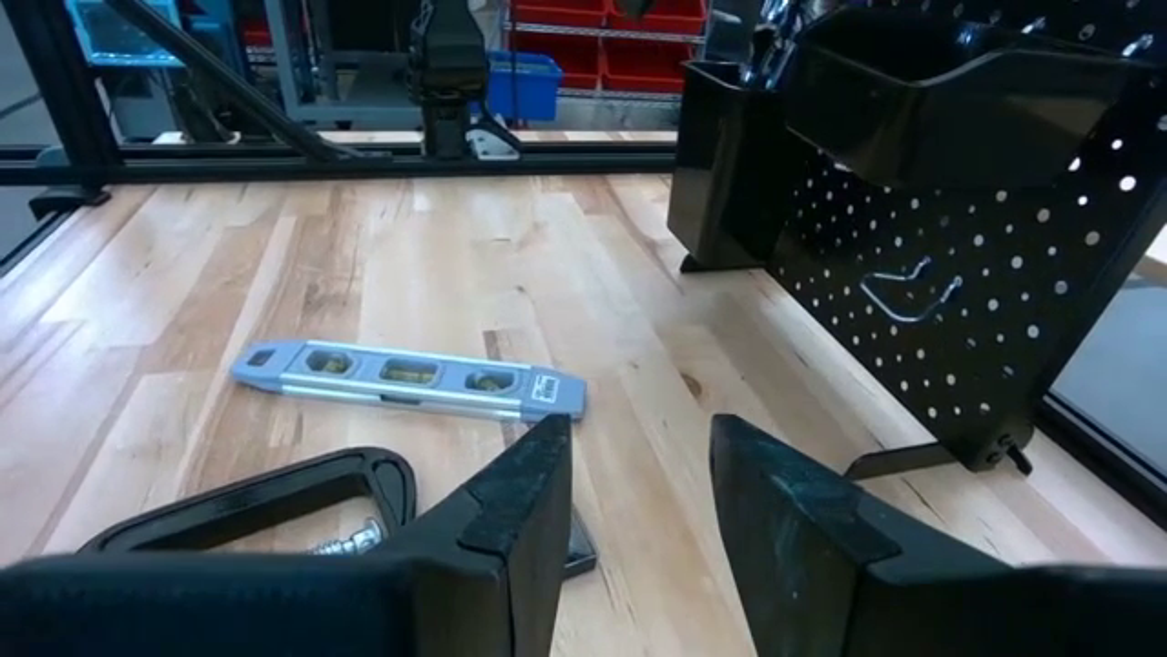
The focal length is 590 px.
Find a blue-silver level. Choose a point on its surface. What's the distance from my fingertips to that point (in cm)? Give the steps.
Where the fingertips would meet: at (643, 430), depth ≈ 10.9 cm
Blue-silver level: at (325, 371), depth ≈ 37.7 cm
Forward = object depth - fingertip depth = 37.7 - 10.9 = 26.8 cm
Right of the fingertips ≈ -17.9 cm
Down from the fingertips ≈ 0.8 cm
Distance = √(forward² + right² + down²) = √(26.8² + (-17.9)² + 0.8²) = 32.2 cm
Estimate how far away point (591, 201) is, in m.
0.673
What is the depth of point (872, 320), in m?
0.401
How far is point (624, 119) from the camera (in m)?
3.637
